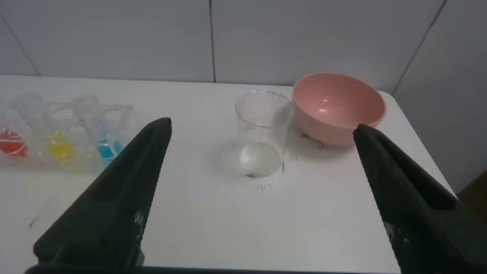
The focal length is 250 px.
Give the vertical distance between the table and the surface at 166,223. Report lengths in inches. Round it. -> 0
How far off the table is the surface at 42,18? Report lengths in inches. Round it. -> 5
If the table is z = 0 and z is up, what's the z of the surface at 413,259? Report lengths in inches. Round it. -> 9
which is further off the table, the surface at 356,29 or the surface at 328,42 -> surface at 356,29
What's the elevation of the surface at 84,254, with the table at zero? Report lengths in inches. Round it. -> 10
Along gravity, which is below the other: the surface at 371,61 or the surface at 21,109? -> surface at 371,61
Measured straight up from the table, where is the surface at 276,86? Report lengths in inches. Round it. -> 0
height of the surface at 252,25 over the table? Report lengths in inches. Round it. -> 5
